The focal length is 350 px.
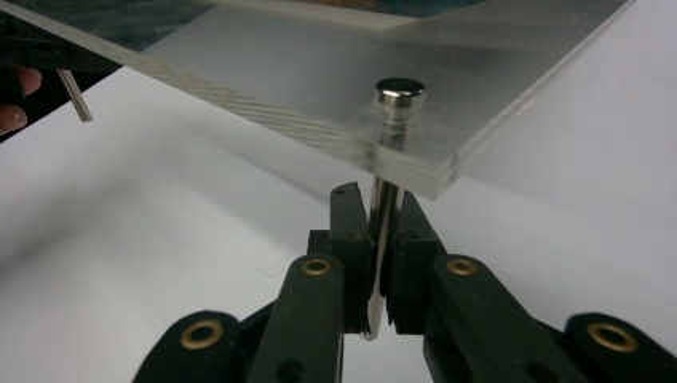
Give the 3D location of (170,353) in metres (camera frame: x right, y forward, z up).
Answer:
(-0.025, 0.052, -0.025)

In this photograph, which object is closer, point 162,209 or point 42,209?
point 162,209

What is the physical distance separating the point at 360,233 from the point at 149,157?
0.267 metres

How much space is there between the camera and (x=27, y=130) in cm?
41.0

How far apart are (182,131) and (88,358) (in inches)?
7.32

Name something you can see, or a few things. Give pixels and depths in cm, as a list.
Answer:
- leg (382,240): 8.2 cm

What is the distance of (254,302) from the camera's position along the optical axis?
0.559 feet

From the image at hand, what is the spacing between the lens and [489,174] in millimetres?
182

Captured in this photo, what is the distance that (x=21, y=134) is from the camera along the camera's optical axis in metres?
0.405

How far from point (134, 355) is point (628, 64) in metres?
0.318

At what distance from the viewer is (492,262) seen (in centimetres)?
15.1

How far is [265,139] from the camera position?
25.9 centimetres

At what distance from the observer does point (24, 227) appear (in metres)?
0.273

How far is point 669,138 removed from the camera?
16.6cm

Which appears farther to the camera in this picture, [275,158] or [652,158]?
[275,158]

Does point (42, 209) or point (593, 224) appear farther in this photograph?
point (42, 209)

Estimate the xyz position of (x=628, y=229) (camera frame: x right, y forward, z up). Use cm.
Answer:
(12.2, 14.4, -1.5)

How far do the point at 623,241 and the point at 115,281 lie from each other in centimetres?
26.0
